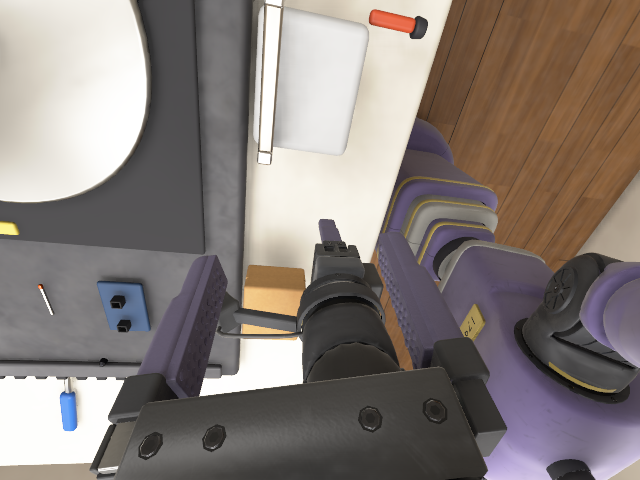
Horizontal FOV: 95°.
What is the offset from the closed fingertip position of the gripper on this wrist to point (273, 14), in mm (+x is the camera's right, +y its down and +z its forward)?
(-25, -172, 84)

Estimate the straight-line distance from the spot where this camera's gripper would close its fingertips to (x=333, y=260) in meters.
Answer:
0.12

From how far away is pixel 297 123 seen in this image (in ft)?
0.96

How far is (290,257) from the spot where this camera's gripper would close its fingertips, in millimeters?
348

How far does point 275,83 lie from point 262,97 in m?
0.02

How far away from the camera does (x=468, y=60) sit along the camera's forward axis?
1008mm

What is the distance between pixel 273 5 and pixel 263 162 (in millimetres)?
122

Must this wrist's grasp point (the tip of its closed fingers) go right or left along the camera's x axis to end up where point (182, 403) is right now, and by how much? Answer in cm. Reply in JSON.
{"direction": "left", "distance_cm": 2.2}

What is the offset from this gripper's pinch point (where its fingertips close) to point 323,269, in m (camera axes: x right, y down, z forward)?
(0.011, 0.016, 0.105)

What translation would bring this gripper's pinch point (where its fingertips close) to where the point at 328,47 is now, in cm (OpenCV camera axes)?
(1.6, -18.0, 13.3)

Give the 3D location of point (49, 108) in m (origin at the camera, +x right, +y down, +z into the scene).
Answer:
(-0.265, -0.129, 0.289)

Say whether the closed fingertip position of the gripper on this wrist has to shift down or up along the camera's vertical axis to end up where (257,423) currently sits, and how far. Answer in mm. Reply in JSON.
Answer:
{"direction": "down", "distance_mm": 30}

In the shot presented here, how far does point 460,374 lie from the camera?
7.2 cm

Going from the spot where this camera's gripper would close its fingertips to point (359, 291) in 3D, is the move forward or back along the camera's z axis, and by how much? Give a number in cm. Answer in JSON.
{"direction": "forward", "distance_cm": 8.6}

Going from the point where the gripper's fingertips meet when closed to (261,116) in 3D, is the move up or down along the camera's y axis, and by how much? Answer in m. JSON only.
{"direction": "up", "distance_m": 0.118}

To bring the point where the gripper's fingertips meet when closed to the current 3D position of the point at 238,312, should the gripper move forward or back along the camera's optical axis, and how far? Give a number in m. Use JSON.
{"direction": "forward", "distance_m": 0.106}

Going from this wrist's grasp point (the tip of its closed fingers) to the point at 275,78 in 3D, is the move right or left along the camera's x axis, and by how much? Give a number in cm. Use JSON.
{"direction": "left", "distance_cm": 2.8}

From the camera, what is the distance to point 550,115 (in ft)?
3.72

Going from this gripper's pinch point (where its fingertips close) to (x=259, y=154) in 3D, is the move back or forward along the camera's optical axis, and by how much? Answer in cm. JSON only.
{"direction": "forward", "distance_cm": 15.1}
